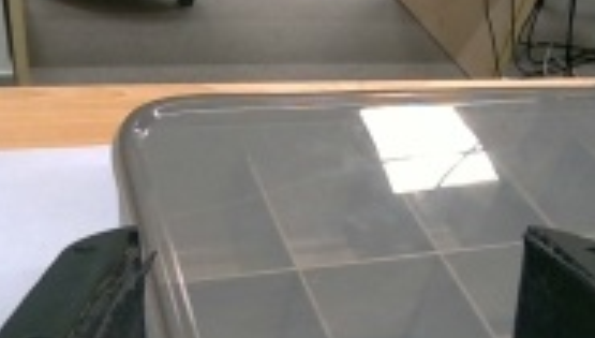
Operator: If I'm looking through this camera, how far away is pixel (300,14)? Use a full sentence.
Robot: Looking through the camera, pixel (300,14) is about 202.0 centimetres away.
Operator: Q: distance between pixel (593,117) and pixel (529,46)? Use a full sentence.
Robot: The 3D distance between pixel (593,117) and pixel (529,46) comes to 164.1 centimetres.
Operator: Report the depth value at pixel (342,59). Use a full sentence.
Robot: From the lens, pixel (342,59) is about 185.1 centimetres away.
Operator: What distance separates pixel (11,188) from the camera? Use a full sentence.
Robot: The range from the camera to pixel (11,188) is 35.4 centimetres.
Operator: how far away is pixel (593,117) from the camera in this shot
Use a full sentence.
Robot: The z-distance from the camera to pixel (593,117) is 38.2 centimetres.
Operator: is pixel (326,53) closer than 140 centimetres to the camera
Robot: No
